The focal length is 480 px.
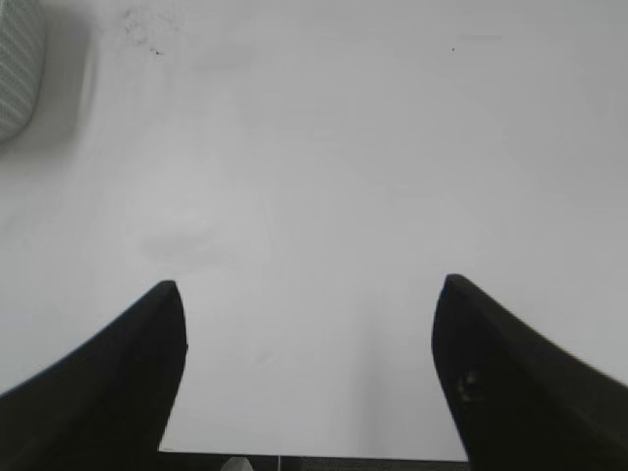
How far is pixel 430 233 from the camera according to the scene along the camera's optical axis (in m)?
0.329

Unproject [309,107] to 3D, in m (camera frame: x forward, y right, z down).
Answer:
(0.350, -0.005, -0.080)

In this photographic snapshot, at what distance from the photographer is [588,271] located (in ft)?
1.054

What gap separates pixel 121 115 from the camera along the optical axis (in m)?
0.351

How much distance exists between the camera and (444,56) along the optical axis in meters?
0.357

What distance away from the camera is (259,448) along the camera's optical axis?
11.82 inches

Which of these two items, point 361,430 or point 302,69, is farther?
point 302,69

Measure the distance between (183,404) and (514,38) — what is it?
344 mm

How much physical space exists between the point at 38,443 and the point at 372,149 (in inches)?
11.87

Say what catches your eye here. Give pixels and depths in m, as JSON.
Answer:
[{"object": "basket", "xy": [15, 69], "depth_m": 0.338}]

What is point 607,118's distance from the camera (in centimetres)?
34.4

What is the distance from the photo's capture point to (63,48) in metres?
0.364

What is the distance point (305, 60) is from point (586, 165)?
0.697ft

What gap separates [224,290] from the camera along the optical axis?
0.322 meters

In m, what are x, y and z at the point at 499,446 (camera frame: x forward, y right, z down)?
(0.087, 0.033, 0.041)

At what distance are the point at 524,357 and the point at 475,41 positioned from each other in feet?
1.075
